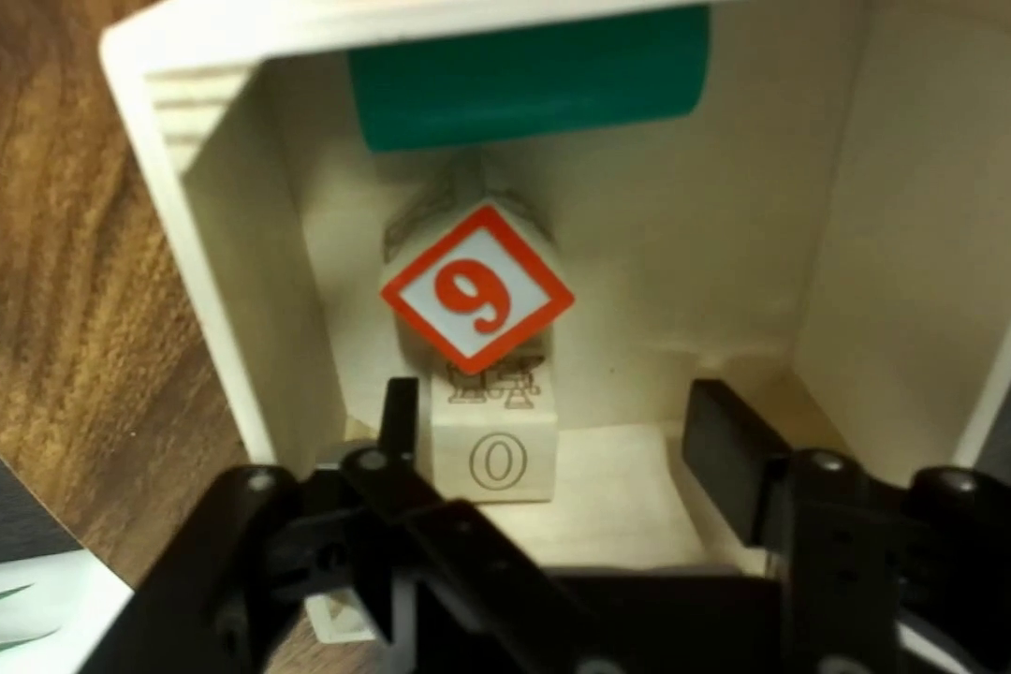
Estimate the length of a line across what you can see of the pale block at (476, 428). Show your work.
Physical size ≈ 3.0 cm
Edge pixels: (432, 430), (557, 427)
Size in pixels = √((557 − 432)² + (430 − 427)²) = 125 px
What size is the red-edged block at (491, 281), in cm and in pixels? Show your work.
Physical size ≈ 3.2 cm
Edge pixels: (427, 338), (540, 238)
Size in pixels = √((540 − 427)² + (338 − 238)²) = 151 px
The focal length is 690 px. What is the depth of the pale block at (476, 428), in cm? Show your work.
Distance from the camera = focal length × physical size ÷ size in pixels = 690 × 3.0 ÷ 125 = 16.6 cm
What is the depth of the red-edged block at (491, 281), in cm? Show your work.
Distance from the camera = focal length × physical size ÷ size in pixels = 690 × 3.2 ÷ 151 = 14.6 cm
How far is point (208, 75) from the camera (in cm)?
8.2
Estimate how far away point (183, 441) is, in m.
0.208
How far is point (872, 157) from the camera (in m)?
0.146
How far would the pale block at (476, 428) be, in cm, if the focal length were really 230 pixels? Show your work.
Distance from the camera = focal length × physical size ÷ size in pixels = 230 × 3.0 ÷ 125 = 5.5 cm
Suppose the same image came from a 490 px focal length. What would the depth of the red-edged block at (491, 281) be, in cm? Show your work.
Distance from the camera = focal length × physical size ÷ size in pixels = 490 × 3.2 ÷ 151 = 10.4 cm
